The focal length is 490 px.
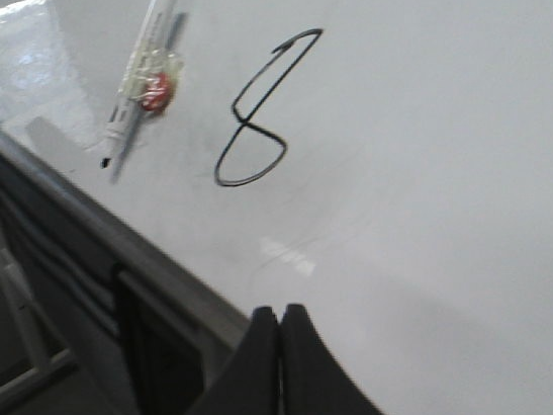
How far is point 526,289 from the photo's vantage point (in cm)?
20.1

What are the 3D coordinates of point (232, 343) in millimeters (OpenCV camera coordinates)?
(-23, 71, 258)

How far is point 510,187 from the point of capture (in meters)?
0.21

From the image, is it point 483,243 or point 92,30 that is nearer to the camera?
point 483,243

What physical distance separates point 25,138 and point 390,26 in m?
0.38

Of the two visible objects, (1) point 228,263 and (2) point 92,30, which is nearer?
(1) point 228,263

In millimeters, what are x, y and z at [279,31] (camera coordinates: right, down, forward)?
(2, -112, 317)

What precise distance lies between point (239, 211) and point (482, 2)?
0.17 m

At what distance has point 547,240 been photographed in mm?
201

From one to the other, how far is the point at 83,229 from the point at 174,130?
105mm

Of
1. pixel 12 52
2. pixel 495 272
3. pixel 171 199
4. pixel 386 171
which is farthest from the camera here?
pixel 12 52

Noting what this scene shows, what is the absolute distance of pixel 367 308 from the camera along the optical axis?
0.781 ft

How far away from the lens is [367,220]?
0.25m

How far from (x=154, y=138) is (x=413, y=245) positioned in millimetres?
216

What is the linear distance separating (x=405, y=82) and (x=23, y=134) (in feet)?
1.29

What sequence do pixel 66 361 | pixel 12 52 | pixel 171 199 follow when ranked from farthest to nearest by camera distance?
pixel 66 361, pixel 12 52, pixel 171 199

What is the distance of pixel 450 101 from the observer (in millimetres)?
237

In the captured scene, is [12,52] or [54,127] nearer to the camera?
[54,127]

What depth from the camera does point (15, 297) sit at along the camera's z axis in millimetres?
1153

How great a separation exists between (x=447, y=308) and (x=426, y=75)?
114 millimetres

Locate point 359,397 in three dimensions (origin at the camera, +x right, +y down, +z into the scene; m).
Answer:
(0.012, 0.029, 0.075)

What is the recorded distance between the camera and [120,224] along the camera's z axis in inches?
14.03

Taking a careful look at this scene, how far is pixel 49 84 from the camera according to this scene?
494 mm
